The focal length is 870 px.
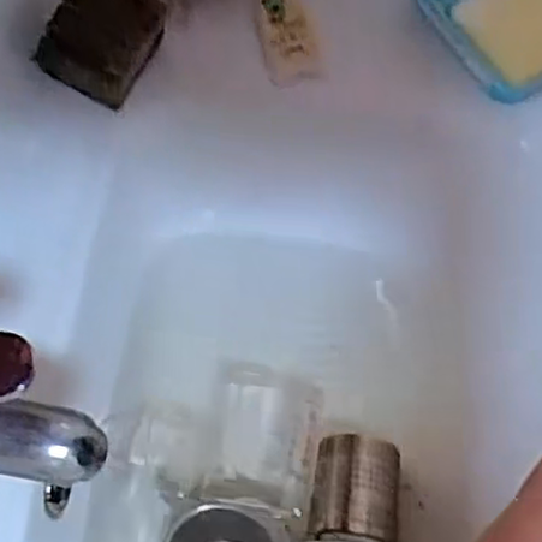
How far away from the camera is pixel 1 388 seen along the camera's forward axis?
286 millimetres

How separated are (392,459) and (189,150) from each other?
0.233 metres

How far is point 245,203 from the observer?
580mm

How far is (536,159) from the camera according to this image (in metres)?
0.553

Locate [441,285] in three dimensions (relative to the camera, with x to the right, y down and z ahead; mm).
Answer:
(113, 10, 579)

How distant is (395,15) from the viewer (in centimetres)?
56.1

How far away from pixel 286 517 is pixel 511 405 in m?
0.161

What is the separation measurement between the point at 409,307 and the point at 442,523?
141mm

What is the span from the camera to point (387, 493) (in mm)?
513

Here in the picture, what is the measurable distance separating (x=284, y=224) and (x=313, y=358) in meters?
0.093

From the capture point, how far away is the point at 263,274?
23.24 inches

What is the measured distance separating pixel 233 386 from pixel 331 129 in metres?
0.181

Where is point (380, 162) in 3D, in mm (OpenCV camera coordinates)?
(71, -71, 569)

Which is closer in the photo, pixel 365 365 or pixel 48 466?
pixel 48 466

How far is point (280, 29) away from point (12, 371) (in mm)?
340

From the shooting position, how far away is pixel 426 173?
0.567 meters

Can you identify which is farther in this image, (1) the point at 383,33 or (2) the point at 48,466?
(1) the point at 383,33

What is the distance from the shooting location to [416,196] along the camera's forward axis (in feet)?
1.879

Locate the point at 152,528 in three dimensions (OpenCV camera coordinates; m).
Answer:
(-0.074, 0.159, 0.535)

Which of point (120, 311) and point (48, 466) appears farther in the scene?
point (120, 311)

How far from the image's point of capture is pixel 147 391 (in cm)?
56.4
